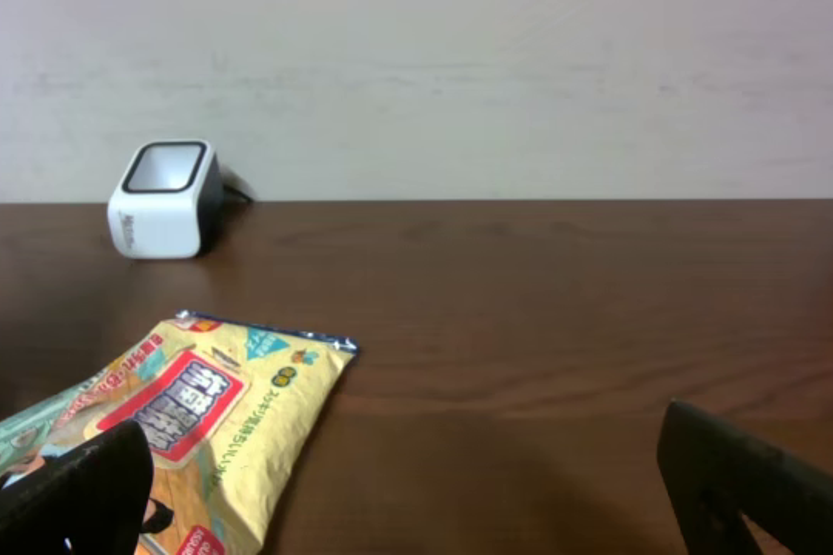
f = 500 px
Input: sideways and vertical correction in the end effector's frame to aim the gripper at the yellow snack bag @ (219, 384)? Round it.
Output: left by 10cm; down by 11cm
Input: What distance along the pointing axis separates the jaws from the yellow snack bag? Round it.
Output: 17cm
